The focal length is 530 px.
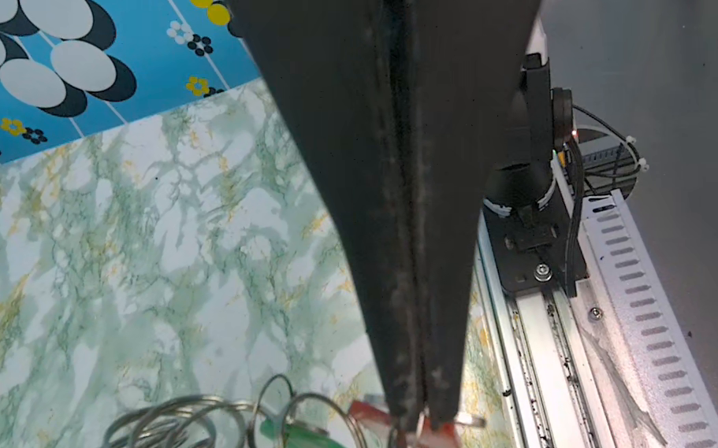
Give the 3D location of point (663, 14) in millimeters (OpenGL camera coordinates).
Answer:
(319, 205, -537)

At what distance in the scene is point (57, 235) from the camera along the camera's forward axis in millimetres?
660

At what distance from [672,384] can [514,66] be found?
385mm

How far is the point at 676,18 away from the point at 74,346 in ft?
2.278

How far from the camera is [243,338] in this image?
500mm

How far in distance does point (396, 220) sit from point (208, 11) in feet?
2.299

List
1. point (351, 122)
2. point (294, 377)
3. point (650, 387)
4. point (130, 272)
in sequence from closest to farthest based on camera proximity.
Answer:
point (351, 122) < point (650, 387) < point (294, 377) < point (130, 272)

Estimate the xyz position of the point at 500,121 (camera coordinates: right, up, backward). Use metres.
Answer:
(0.018, 0.012, -0.065)

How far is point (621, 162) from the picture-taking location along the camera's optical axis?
464 millimetres

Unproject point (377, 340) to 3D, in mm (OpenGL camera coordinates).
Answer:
(3, -16, -77)

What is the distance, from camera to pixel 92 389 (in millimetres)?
523

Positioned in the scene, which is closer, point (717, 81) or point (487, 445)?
point (487, 445)

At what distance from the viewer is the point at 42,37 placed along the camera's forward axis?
0.703 metres

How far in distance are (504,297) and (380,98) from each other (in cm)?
40.2

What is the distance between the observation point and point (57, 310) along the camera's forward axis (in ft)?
1.944

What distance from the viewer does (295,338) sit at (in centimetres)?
48.1

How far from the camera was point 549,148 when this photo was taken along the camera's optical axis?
0.362 meters

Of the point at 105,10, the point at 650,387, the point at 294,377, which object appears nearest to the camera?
the point at 650,387

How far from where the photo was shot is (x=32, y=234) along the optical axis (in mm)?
674

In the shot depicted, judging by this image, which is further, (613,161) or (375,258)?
(613,161)

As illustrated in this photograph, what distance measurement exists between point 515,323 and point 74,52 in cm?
65.5

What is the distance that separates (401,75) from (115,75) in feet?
2.594

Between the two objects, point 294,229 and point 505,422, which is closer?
point 505,422
